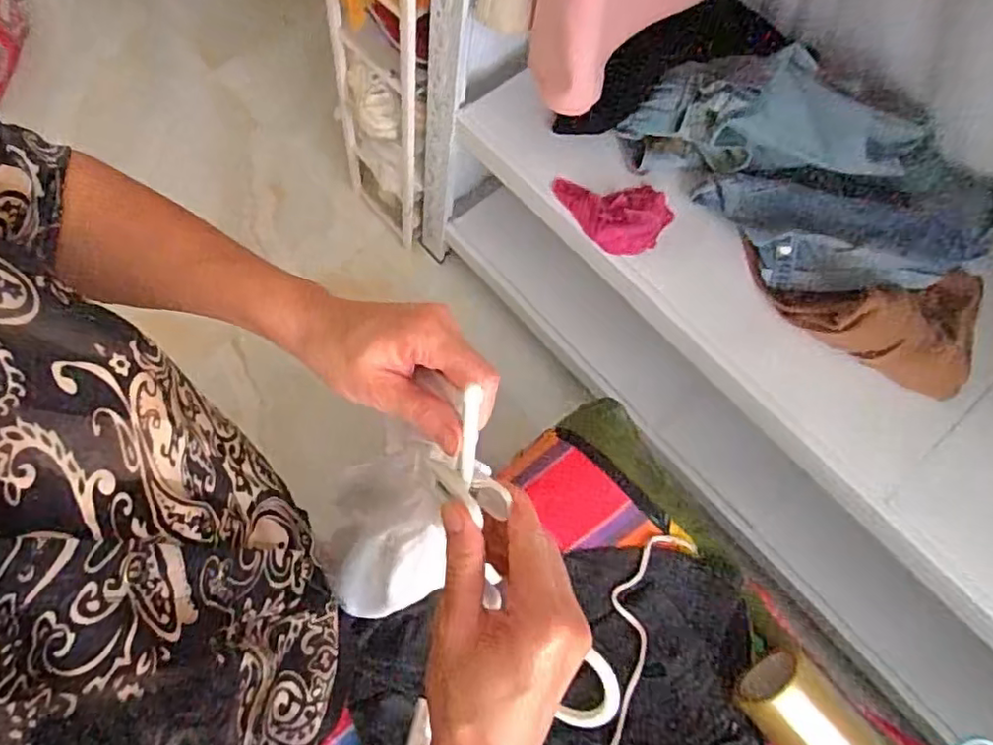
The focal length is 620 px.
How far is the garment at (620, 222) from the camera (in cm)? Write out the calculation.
Edges: (556, 199), (670, 207)
Actual size ≈ 19.4 cm
Size in the image = √((670 − 556)² + (207 − 199)²) = 114 px
Depth = focal length × actual size ÷ size in the image = 620 × 19.4 ÷ 114 = 105.5 cm
